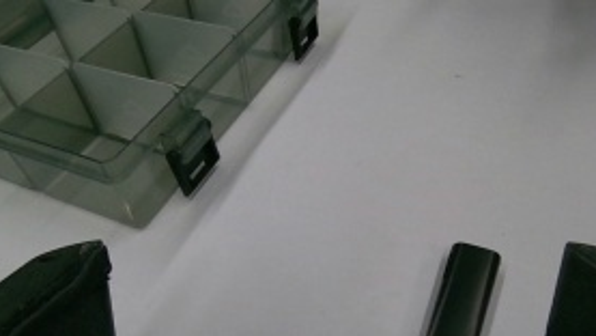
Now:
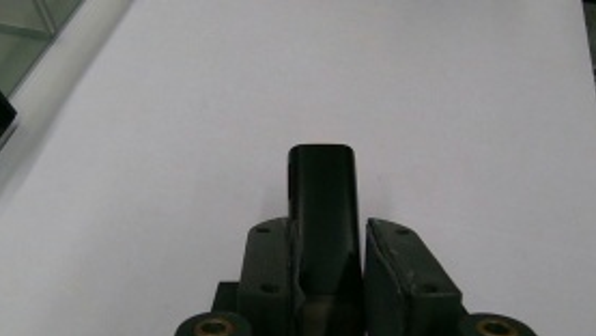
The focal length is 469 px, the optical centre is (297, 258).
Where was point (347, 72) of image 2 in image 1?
[480, 145]
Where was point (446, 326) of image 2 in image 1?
on the gripper
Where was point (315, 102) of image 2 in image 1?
[451, 167]
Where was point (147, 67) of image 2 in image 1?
[315, 131]
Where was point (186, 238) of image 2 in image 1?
[339, 263]
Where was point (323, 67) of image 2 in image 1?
[460, 140]
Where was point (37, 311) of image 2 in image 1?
[225, 302]
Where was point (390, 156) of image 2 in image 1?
[514, 217]
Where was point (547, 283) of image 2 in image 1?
out of view
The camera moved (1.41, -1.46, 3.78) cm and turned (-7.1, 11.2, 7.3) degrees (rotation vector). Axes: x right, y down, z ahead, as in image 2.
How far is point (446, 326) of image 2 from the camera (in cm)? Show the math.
Match in image 1: it moves with the camera, so can't triangulate
Estimated depth ≈ 7.8 cm
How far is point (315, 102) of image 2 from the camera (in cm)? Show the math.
Match in image 1: (451, 167)
Lens distortion: small
Without the rotation = (451, 167) rotated by (7.1, -11.2, -7.3) degrees = (342, 97)
Parallax in x = 342 - 315 = 27 px
Pixels from centre = 342 - 297 = 45 px
Depth = (focal length * move right - pixels from centre * move ahead) / parallax = (469 * 1.41 - 45 * 3.78) / 27 = (661.29 - 170.1) / 27 = 491.19 / 27 = 18.2 cm
